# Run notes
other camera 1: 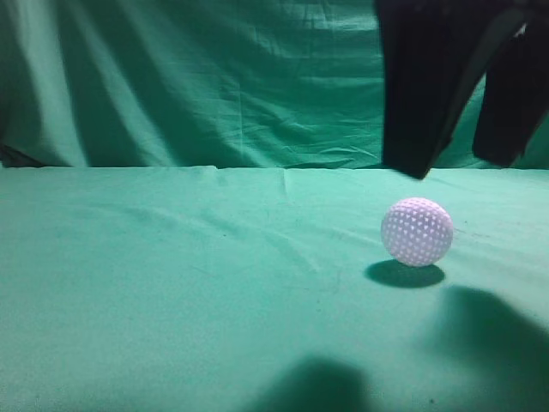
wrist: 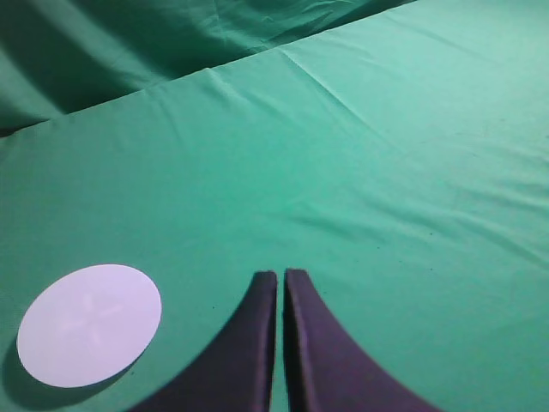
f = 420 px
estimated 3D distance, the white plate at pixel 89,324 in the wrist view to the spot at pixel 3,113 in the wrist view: 0.426 m
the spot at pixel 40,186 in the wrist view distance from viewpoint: 0.543 m
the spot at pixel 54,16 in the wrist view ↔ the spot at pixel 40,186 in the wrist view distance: 0.252 m
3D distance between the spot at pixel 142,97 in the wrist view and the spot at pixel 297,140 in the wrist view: 0.292 m
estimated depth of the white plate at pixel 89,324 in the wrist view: 0.372 m
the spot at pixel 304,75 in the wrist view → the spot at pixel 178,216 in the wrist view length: 0.326 m
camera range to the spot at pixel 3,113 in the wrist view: 0.634 m
